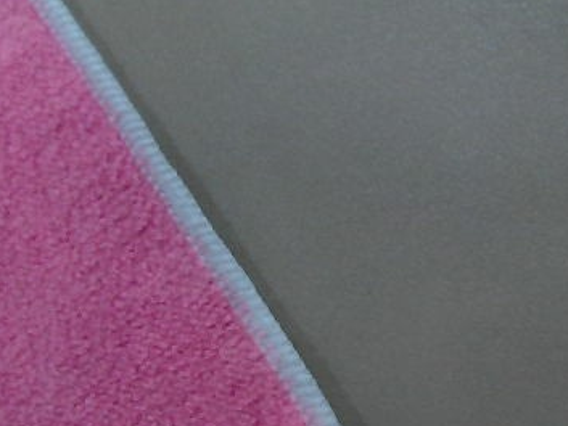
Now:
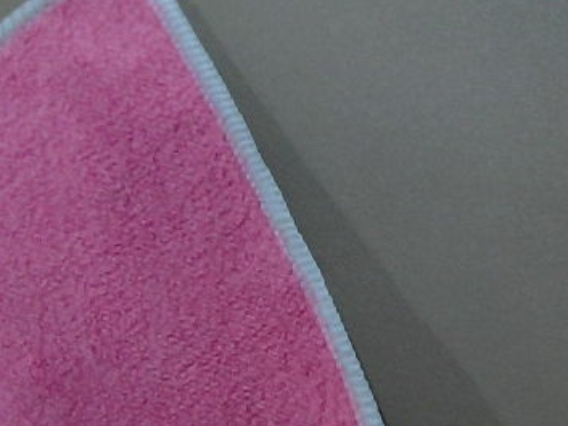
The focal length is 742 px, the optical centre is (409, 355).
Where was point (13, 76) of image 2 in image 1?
out of view
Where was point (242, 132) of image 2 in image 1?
[132, 128]
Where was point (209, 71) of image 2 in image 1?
[93, 62]
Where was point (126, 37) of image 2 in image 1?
out of view
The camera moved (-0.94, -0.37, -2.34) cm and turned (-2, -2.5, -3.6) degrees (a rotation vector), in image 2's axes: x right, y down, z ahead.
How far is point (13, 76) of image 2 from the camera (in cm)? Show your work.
In image 1: out of view, so can't triangulate
Depth ~ 21.7 cm
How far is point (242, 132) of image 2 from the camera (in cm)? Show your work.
In image 1: (132, 128)
Lens distortion: small
Without the rotation = (132, 128) rotated by (2, 2.5, 3.6) degrees = (181, 87)
Disparity in x = 181 - 242 = -61 px
Pixels from centre = 181 - 409 = -228 px
Depth = (focal length * move right - pixels from centre * move ahead) / disparity = (742 * (-0.94) - (-228) * (-2.34)) / (-61) = (-697.48 - 533.52) / (-61) = -1231 / (-61) = 20.2 cm
